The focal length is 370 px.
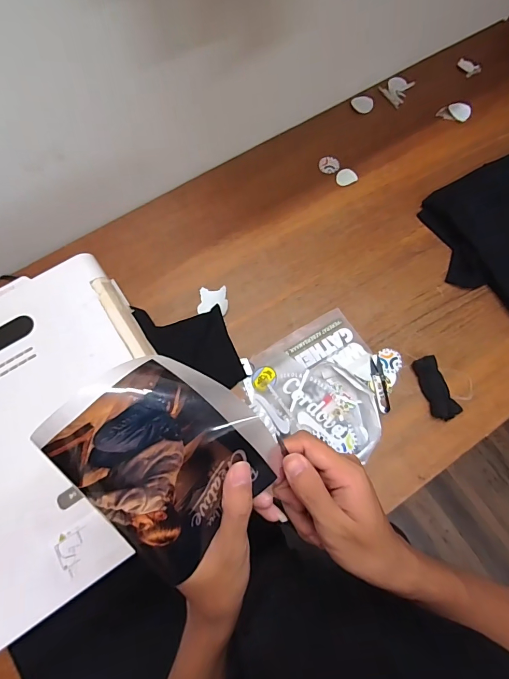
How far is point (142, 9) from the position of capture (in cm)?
67.5

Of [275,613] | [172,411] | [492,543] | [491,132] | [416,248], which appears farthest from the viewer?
[492,543]

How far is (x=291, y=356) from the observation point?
0.807 metres

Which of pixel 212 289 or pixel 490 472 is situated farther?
pixel 490 472

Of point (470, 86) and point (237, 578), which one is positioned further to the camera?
point (470, 86)

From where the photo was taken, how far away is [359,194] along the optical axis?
0.956m

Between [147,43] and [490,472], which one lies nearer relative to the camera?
[147,43]

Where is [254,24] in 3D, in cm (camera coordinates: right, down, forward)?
(0.1, -66.6, 78.5)

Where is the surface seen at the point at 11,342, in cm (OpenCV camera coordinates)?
(-42.4, 0.6, 64.8)

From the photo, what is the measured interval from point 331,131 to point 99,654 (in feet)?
4.199

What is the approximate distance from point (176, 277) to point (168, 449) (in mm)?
703

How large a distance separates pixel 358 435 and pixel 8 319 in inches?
26.90

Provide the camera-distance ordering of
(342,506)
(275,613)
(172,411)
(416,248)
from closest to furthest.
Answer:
(172,411) < (342,506) < (275,613) < (416,248)

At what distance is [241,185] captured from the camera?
96.8 cm

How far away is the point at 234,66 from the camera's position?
82.4 centimetres

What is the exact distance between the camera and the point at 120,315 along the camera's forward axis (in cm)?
66.3

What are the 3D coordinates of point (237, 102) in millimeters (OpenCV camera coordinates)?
(-40, -568, 892)

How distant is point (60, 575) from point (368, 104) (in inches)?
50.14

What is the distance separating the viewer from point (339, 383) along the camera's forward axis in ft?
2.545

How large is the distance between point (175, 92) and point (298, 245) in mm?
426

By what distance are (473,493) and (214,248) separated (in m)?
1.350

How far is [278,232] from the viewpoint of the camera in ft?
3.023

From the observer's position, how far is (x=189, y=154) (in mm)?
921
